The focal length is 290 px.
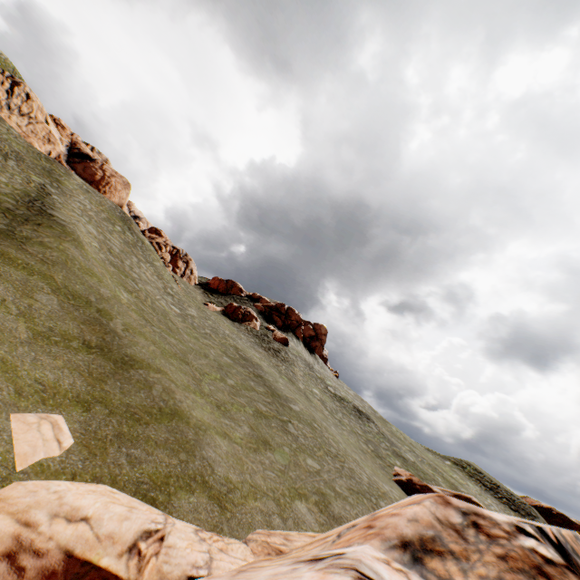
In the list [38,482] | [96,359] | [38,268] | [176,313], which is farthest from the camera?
[176,313]

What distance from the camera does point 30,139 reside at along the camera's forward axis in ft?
120

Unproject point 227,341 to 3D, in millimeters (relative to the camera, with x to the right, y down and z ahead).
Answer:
(-6950, 5650, 32000)

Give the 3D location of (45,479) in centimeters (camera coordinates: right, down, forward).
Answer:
(-565, 439, 671)

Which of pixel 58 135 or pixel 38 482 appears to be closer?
pixel 38 482

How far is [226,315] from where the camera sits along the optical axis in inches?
1815

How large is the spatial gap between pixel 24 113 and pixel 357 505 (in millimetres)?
57805

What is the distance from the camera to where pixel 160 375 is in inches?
551

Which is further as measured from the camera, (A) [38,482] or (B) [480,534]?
(A) [38,482]

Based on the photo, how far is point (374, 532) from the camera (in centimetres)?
636

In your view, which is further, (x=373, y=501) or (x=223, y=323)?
(x=223, y=323)

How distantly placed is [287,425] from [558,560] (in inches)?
622

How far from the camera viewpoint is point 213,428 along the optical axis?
43.8ft

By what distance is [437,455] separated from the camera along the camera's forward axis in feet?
195

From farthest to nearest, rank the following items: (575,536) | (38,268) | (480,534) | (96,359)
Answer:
1. (38,268)
2. (96,359)
3. (575,536)
4. (480,534)

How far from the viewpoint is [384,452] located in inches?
1318

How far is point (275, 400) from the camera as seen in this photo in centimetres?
2298

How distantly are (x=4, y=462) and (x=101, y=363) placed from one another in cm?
579

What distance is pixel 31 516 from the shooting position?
563cm

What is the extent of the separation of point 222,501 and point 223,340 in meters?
22.5

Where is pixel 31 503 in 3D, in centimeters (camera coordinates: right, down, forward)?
(-523, 432, 586)

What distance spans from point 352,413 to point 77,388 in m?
36.0

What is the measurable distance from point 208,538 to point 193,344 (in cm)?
1670
